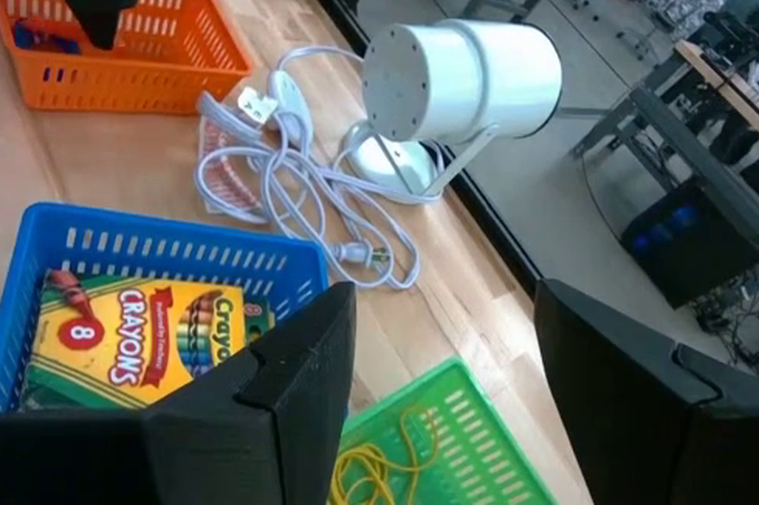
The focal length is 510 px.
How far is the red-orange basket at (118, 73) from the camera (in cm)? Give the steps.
True span ≈ 15.0 cm
Edge pixels: (7, 47), (238, 41)
Span in pixels = √((238 - 7)² + (47 - 41)²) = 231 px
Depth = focal length × true span / span in pixels = 510 × 15.0 / 231 = 33.1 cm
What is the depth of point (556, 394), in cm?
9.6
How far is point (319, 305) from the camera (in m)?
0.091
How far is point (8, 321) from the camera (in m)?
0.203
